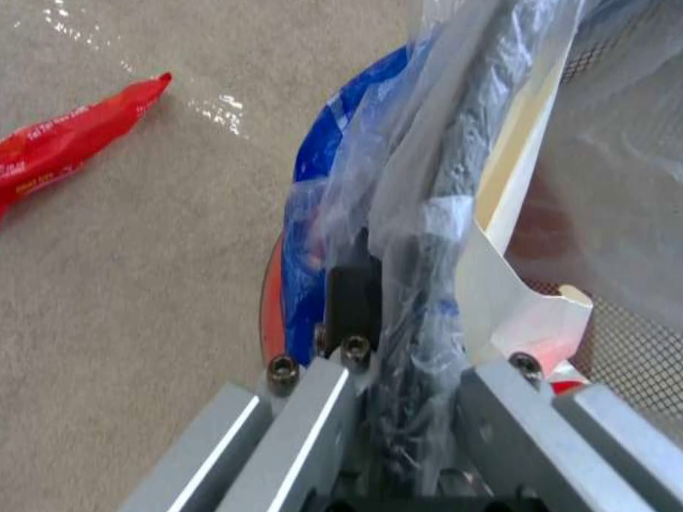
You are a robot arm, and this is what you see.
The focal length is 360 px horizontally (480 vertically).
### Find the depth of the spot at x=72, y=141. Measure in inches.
The spot at x=72, y=141 is at a depth of 14.4 inches.

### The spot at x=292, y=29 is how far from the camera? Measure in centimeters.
From the viewpoint of this photo, the spot at x=292, y=29 is 55.4 centimeters away.

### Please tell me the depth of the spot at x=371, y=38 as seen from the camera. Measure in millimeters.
The spot at x=371, y=38 is at a depth of 619 millimeters.

